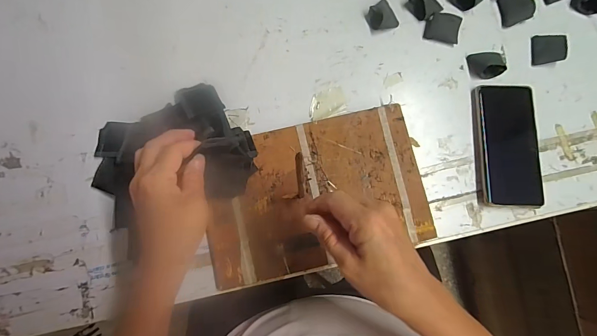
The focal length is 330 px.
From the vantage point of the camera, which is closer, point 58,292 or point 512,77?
point 58,292

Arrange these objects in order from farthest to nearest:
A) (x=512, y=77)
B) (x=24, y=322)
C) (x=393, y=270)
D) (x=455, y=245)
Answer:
(x=455, y=245) → (x=512, y=77) → (x=24, y=322) → (x=393, y=270)

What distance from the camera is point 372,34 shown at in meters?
0.46

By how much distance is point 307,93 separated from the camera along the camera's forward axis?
1.452ft

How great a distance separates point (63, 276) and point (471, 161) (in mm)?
535

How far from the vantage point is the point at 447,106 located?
444 mm

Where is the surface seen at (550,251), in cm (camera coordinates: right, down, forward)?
(57.3, 18.9, 74.5)

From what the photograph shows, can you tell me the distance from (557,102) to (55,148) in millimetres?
668

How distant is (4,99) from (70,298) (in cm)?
27.2

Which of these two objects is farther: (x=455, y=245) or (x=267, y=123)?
(x=455, y=245)

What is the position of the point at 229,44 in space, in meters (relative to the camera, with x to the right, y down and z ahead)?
(-0.095, -0.169, 0.452)

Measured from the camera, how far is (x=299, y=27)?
45.8 cm

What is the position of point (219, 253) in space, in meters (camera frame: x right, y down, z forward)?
(-0.096, 0.104, 0.398)

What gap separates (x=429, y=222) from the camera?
405mm

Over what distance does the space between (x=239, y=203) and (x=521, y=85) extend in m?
0.41

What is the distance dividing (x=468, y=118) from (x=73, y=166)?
52.2cm

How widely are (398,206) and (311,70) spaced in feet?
0.70

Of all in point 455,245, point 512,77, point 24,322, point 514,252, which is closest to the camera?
point 24,322

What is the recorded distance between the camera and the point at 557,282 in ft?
2.42

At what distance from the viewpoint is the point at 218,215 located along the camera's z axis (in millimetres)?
402

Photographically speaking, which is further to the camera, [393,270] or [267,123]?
[267,123]

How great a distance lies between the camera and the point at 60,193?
0.41 meters

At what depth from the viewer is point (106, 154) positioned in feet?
1.37
